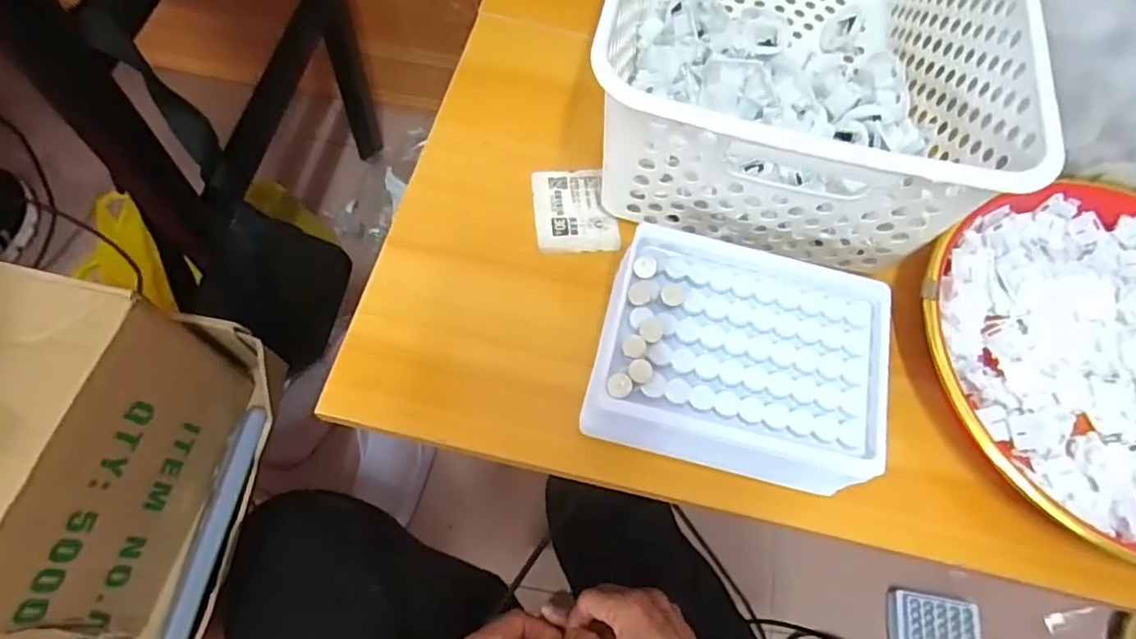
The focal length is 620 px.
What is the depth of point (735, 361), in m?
0.286
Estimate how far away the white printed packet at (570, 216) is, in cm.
37.3
